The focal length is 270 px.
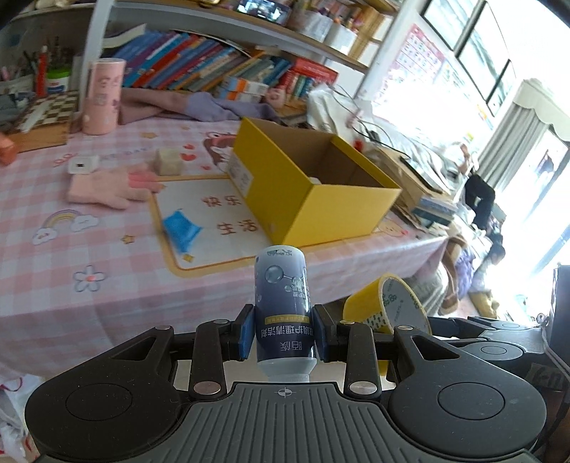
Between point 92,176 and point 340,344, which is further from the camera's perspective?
point 92,176

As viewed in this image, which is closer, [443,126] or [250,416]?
[250,416]

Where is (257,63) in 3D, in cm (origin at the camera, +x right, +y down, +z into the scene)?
(-9.5, -58.5, 71.0)

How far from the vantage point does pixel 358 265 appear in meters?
0.476

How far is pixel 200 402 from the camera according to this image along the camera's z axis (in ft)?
0.179

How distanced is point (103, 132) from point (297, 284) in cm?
54.3

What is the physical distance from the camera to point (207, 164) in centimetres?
47.5

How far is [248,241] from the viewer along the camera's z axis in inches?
14.43

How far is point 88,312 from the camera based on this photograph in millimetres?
213

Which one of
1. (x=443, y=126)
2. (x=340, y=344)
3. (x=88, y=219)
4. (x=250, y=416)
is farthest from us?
(x=443, y=126)

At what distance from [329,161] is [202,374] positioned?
1.841ft

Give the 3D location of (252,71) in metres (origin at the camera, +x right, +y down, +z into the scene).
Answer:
(-0.112, -0.560, 0.721)

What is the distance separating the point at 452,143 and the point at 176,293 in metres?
2.753

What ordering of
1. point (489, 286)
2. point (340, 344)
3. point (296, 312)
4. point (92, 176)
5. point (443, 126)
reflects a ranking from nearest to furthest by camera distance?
1. point (340, 344)
2. point (296, 312)
3. point (92, 176)
4. point (443, 126)
5. point (489, 286)

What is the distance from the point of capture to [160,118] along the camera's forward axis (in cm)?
55.9

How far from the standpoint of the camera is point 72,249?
238mm

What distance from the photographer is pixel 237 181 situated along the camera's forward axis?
444mm

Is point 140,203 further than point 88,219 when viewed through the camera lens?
Yes

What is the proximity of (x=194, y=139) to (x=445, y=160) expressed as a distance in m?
2.292

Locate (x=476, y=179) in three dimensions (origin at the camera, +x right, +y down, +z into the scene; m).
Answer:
(1.946, -0.679, 2.168)

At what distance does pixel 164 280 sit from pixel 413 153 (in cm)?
166.2

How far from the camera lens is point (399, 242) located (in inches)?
21.51

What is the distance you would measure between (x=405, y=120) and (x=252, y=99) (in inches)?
50.77
